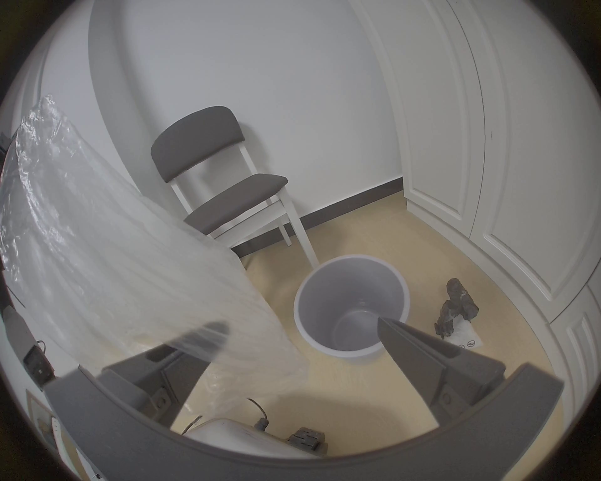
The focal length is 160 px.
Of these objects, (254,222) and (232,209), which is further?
(254,222)

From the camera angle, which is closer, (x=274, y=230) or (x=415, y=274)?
(x=415, y=274)

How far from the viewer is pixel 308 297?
0.373 metres

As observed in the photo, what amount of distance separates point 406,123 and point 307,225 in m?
0.729

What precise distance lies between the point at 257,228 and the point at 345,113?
2.398 feet

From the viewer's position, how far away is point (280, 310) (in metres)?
0.609

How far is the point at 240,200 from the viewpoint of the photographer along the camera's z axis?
377 mm

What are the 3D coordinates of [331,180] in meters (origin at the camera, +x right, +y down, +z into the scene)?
(0.178, -0.338, 0.857)

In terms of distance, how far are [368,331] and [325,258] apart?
382 mm

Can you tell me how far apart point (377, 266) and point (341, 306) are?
19.5 centimetres

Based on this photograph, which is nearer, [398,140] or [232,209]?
[232,209]

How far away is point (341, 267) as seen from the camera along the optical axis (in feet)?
1.290

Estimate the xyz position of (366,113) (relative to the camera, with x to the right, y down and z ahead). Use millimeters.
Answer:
(344, -658, 667)

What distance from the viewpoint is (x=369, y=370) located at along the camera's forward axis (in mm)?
343

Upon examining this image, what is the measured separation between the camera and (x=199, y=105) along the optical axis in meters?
0.538

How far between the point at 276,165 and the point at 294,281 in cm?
57.3

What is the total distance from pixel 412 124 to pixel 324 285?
649mm

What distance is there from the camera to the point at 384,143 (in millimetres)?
765

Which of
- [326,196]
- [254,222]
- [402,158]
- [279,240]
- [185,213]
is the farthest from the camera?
[279,240]

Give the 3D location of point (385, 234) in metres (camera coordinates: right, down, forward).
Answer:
(0.404, -0.031, 0.714)

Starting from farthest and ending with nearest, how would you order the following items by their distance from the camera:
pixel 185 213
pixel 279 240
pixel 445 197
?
1. pixel 279 240
2. pixel 185 213
3. pixel 445 197

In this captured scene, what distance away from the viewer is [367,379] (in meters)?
0.329

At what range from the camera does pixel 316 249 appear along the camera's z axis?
82.5 centimetres
